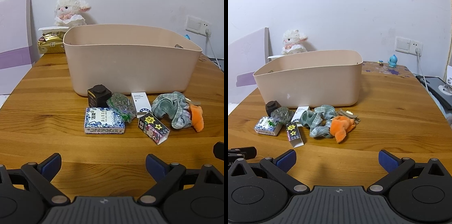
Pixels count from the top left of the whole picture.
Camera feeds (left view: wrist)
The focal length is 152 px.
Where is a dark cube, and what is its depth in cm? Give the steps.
Location: (99, 95)
Edges: (87, 96), (111, 96)
Span in pixels = 111 - 87 = 24 px
Real span ≈ 4.4 cm
Depth = focal length × real span / span in pixels = 152 × 4.4 / 24 = 27.9 cm
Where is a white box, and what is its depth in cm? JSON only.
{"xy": [141, 103], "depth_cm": 28.6}
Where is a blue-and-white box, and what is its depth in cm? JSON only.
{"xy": [104, 123], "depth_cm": 24.0}
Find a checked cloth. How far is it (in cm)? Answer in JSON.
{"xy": [172, 109], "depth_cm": 24.1}
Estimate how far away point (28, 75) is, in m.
0.406
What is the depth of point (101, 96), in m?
0.263
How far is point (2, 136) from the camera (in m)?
0.245
